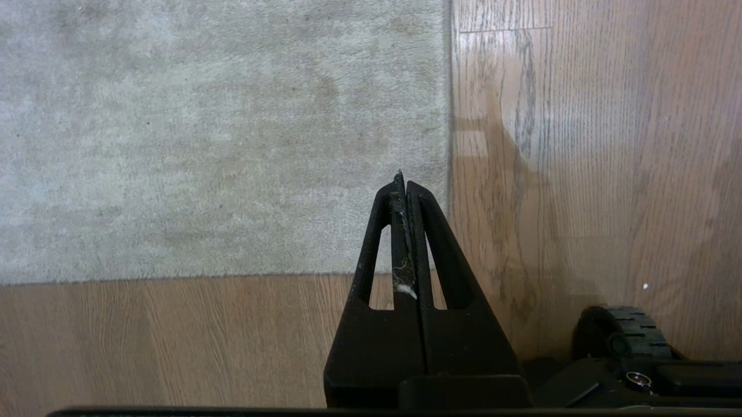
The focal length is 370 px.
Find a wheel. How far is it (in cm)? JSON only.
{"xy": [617, 332], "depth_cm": 48.3}
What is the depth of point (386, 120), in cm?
52.8
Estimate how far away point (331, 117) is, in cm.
53.2
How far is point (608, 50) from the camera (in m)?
0.51
